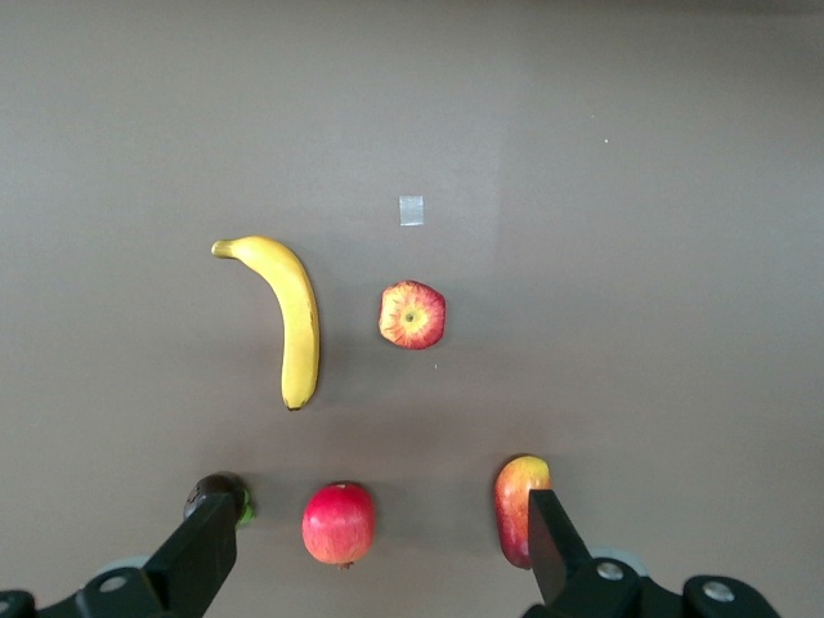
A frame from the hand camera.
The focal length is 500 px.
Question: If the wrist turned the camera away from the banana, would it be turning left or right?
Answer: right

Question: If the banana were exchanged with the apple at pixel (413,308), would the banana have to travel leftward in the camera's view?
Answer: no

